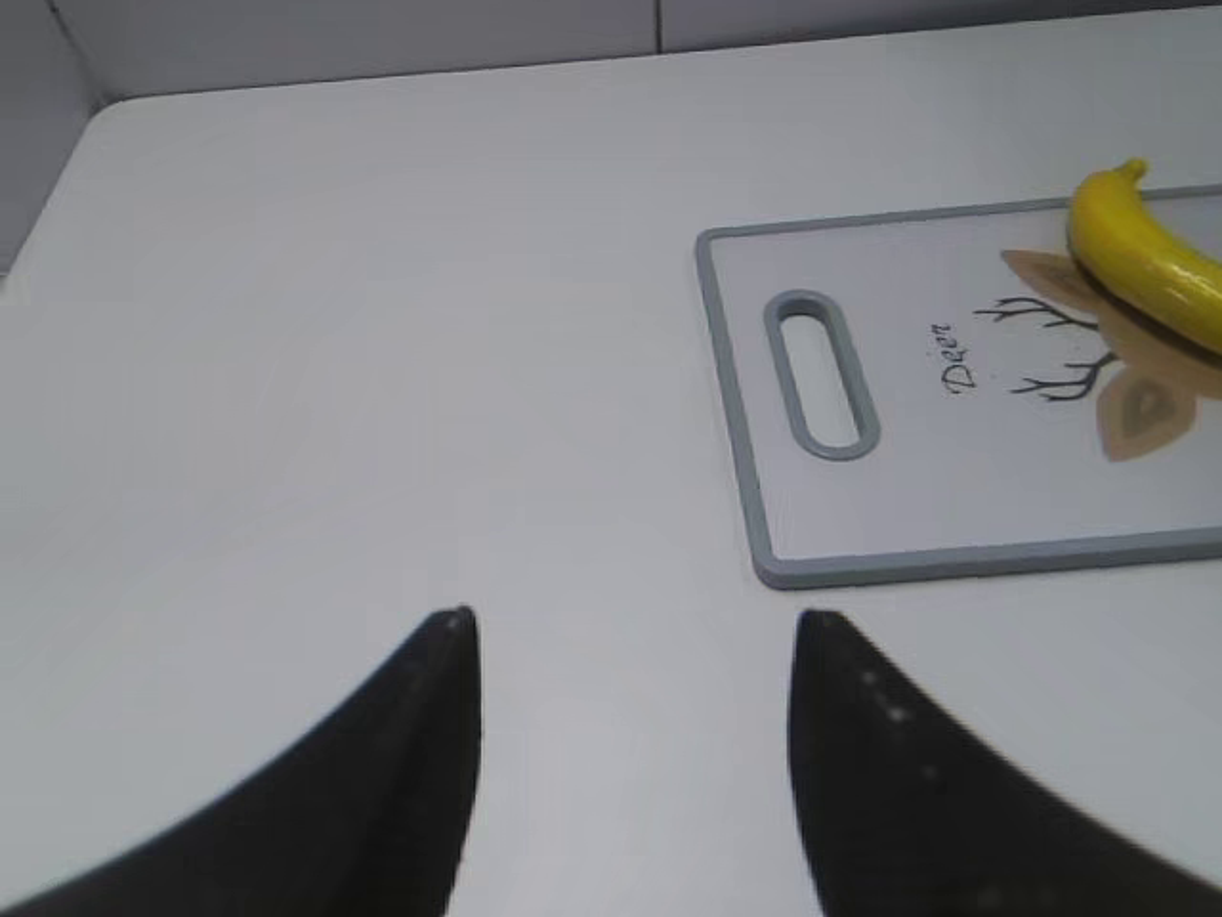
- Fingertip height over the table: 22.5 cm.
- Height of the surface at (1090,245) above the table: 2.7 cm.
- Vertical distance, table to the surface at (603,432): 0.0 cm.
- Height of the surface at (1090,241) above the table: 2.9 cm.
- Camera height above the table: 33.9 cm.
